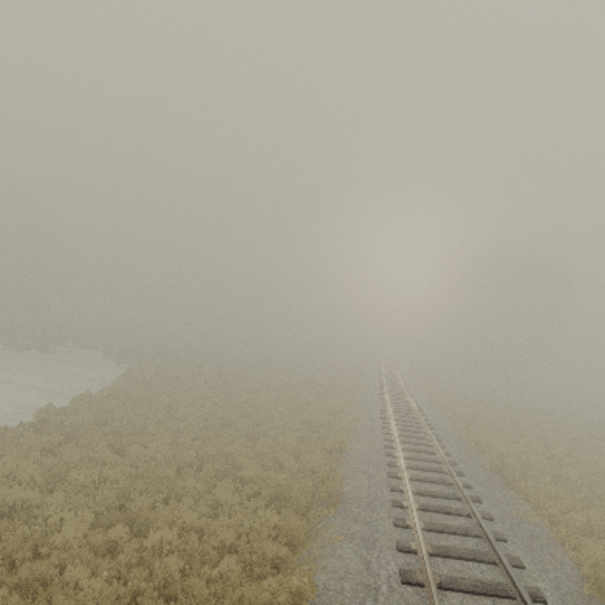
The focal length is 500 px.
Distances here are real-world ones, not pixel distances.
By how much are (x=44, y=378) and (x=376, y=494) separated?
82.6 ft

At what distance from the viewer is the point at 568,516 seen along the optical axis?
41.5 feet

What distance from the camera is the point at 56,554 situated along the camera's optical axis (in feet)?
29.7

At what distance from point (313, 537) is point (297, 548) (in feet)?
1.41

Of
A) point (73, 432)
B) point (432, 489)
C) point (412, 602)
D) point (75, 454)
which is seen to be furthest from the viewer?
point (73, 432)

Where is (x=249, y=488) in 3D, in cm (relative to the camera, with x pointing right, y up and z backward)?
(-130, -494, -1309)

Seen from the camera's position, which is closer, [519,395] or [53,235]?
[519,395]

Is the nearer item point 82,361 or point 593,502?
point 593,502

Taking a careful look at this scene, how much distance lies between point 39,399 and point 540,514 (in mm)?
21847

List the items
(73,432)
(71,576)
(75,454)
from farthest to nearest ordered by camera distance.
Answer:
(73,432) → (75,454) → (71,576)

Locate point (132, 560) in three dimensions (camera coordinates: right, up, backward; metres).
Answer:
(-2.95, -4.62, -9.01)

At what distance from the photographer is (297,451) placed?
17311 millimetres

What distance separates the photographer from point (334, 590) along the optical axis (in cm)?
804

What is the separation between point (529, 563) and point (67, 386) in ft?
86.0

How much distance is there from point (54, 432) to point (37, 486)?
476 cm

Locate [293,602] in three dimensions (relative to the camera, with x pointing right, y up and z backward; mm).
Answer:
(-109, -4884, -7868)

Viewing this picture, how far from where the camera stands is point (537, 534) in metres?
11.1

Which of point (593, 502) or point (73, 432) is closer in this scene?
point (593, 502)
